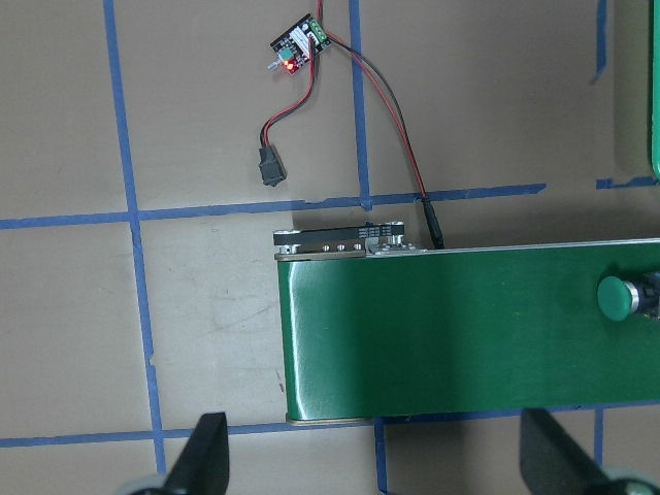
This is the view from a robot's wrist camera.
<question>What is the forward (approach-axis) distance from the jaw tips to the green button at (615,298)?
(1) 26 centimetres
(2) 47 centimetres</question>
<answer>(1) 26 centimetres</answer>
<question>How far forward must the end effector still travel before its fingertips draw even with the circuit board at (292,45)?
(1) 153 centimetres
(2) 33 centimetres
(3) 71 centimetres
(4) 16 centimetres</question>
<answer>(2) 33 centimetres</answer>
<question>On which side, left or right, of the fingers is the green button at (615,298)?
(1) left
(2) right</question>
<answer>(2) right</answer>
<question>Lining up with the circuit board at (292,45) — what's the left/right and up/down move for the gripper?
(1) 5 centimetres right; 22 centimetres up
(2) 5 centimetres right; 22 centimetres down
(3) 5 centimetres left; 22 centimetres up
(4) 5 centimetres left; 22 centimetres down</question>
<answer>(3) 5 centimetres left; 22 centimetres up</answer>
